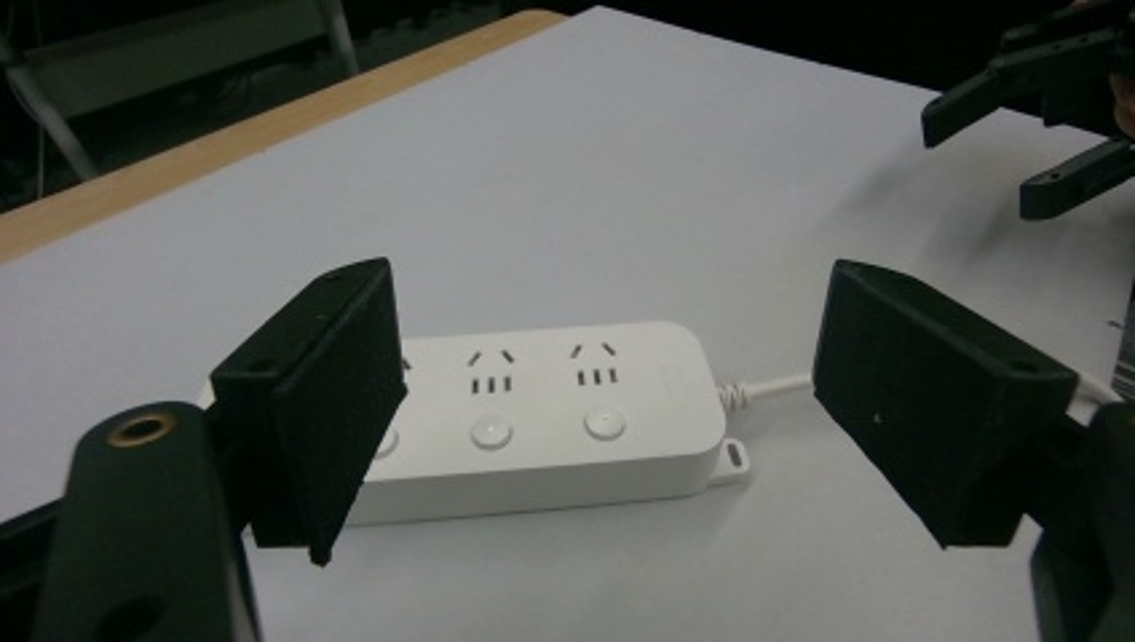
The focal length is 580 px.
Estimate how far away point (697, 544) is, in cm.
21.3
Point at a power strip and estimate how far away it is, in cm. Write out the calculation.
Location: (536, 413)
Edges: (524, 333), (538, 509)
Apparent size = √((538 - 524)² + (509 - 333)²) = 177 px
Physical size ≈ 7.2 cm
Distance = focal length × physical size / apparent size = 580 × 7.2 / 177 = 23.6 cm
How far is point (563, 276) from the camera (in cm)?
32.1
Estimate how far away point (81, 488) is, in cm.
5.8
